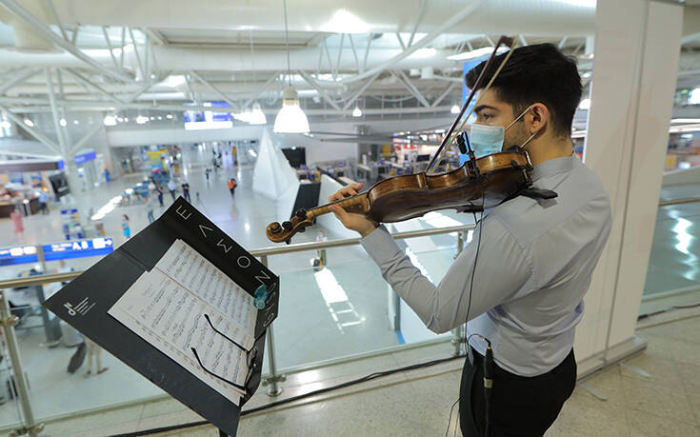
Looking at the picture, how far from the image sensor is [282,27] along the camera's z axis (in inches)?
159

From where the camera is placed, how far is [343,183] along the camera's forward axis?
10555mm

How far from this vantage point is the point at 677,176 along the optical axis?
724cm

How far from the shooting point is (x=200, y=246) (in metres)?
1.21

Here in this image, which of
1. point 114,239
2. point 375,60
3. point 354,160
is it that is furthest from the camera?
point 354,160

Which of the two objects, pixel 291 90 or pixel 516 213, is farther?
pixel 291 90

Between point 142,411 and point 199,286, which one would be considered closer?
point 199,286

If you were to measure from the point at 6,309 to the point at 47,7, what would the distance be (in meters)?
3.73

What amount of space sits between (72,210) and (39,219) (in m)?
3.19

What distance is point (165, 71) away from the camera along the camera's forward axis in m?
10.5

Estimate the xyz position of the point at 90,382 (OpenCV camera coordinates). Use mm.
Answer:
(-1496, 946, 2104)

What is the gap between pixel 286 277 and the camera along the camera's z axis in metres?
4.30

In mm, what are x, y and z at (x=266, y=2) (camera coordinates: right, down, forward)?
(-873, -2251, 3793)

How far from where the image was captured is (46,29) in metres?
3.72

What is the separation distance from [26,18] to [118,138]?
23.6 m

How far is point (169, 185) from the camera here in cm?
1806

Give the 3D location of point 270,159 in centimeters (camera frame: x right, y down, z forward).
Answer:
(-359, -269, 1656)

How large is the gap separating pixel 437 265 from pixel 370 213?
97.6 inches

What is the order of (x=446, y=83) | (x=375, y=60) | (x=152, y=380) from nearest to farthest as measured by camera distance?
(x=152, y=380) < (x=375, y=60) < (x=446, y=83)

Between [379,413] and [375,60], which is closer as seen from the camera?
[379,413]

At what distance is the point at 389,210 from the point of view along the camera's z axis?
1.06m

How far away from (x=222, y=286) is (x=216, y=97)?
2053 centimetres

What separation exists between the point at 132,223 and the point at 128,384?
14.0 metres
